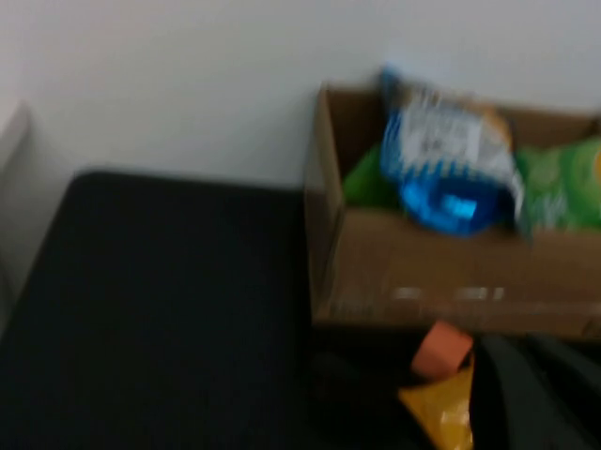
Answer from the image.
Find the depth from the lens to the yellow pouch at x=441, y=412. about 18.5 in
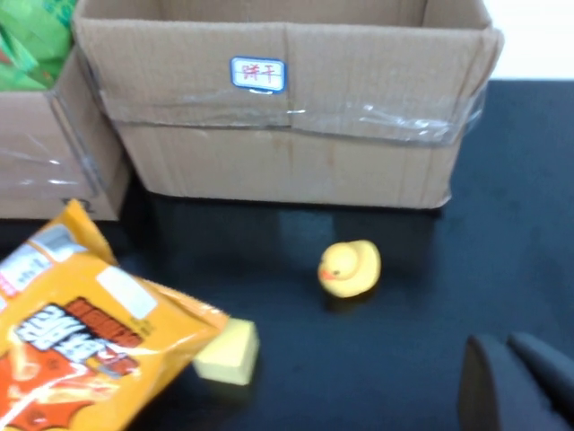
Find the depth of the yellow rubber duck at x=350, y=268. about 16.6 in
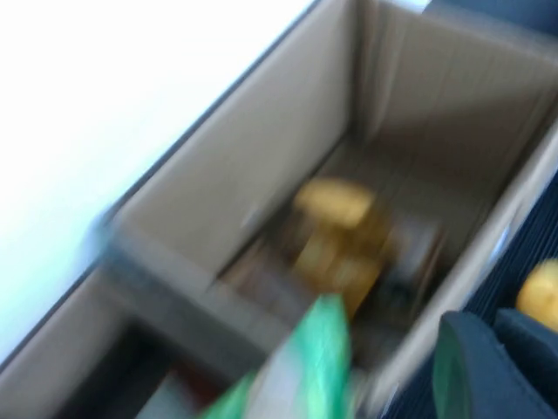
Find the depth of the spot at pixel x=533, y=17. about 25.0 in
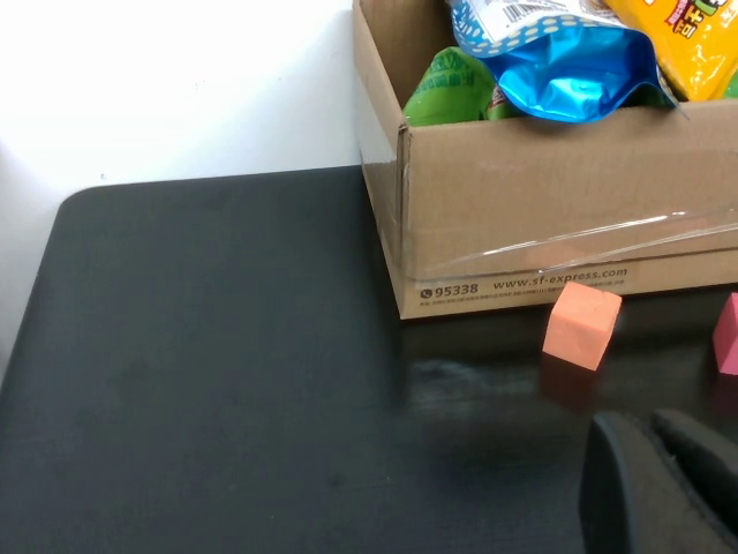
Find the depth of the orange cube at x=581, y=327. about 17.4 in
